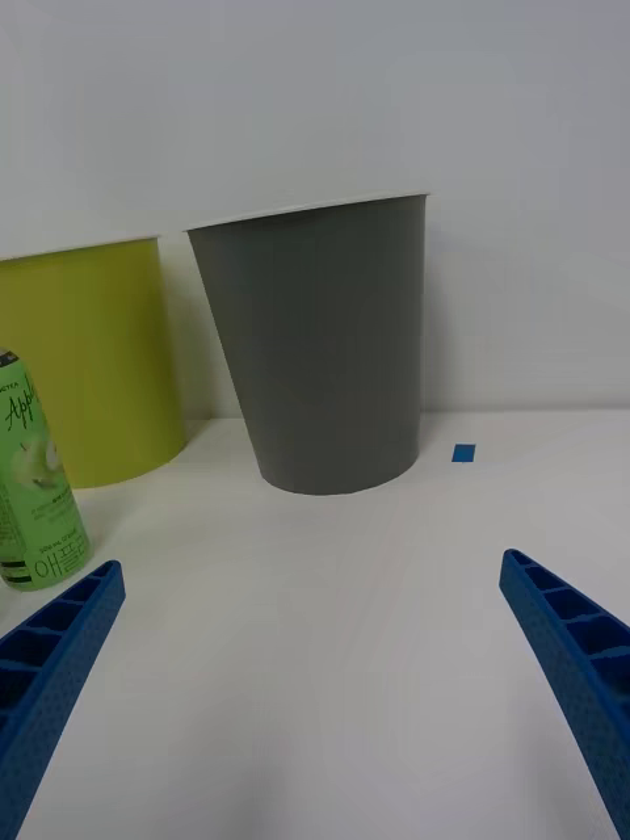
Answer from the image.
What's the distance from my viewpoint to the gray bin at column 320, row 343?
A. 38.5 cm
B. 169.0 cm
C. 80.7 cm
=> A
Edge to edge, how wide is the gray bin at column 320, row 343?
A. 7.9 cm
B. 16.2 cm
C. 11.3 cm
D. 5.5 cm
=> B
